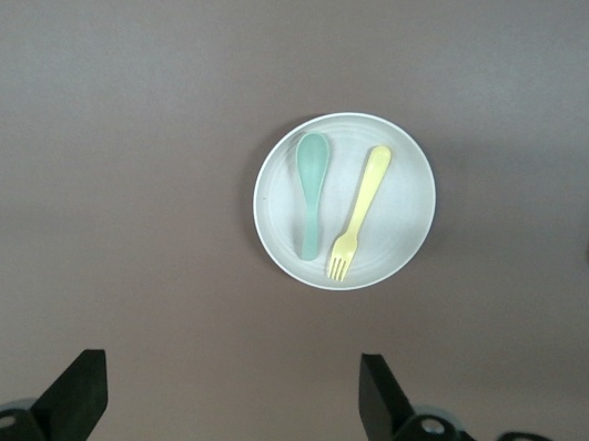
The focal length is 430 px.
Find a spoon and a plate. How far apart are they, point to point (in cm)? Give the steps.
Spoon: at (313, 149), depth ≈ 45.9 cm
Plate: at (402, 213), depth ≈ 49.2 cm
Offset in the image plane ≈ 12.6 cm
Depth offset = 49.2 - 45.9 = 3.3 cm
Total distance = sqrt(offset in the image plane^2 + depth offset^2) = sqrt(12.6^2 + 3.3^2) = 13.0 cm
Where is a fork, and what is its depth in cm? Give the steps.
Position in the image: (379, 157)
Edges: (332, 279), (384, 147)
Apparent span = sqrt((384 - 332)^2 + (279 - 147)^2) = 142 px
Actual span ≈ 16.1 cm
Depth = focal length * actual span / apparent span = 430 * 16.1 / 142 = 48.8 cm
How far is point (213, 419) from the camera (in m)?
0.56
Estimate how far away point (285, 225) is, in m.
0.49
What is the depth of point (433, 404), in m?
0.56
